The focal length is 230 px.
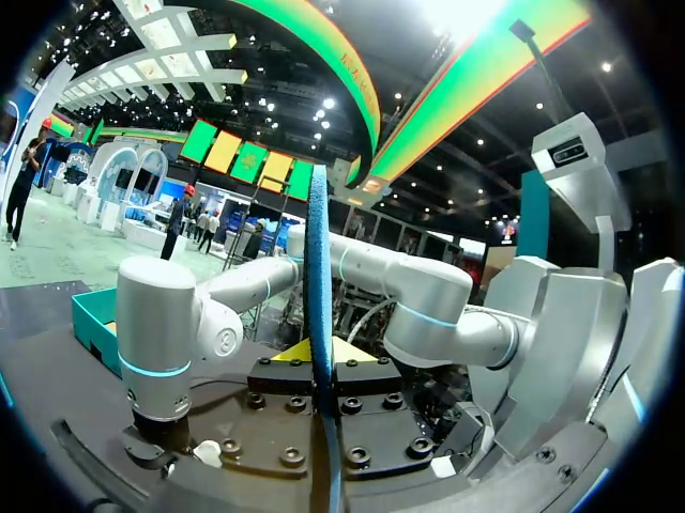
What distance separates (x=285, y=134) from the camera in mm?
6399

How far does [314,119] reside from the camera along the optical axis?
17.398 ft

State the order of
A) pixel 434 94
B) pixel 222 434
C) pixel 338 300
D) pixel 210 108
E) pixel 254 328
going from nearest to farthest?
pixel 222 434 → pixel 338 300 → pixel 254 328 → pixel 434 94 → pixel 210 108

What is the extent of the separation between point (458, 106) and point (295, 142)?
16.503ft

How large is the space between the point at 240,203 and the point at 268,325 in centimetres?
454.1

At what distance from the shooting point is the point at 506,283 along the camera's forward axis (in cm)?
43.0

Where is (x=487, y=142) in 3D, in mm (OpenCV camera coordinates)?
(3608, -2681, 3966)

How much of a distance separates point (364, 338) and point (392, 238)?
1210mm

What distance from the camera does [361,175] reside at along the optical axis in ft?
21.086

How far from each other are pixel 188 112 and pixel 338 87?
5301 mm

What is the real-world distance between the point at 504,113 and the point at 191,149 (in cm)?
837.5

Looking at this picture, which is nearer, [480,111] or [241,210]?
[480,111]

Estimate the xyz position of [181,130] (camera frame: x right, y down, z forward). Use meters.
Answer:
(-5.250, -4.281, 5.550)

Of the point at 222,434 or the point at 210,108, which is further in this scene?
the point at 210,108

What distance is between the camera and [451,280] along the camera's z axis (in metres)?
0.326

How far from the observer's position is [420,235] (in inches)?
97.10

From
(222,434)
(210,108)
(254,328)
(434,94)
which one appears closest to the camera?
(222,434)

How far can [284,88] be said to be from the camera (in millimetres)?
4378

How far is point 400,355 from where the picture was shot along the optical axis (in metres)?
0.349

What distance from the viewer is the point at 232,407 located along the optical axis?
490mm

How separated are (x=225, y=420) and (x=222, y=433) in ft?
0.172

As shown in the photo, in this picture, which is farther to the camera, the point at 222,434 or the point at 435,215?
the point at 435,215

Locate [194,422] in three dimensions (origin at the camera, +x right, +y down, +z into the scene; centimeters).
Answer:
(-34.6, 41.1, 36.0)
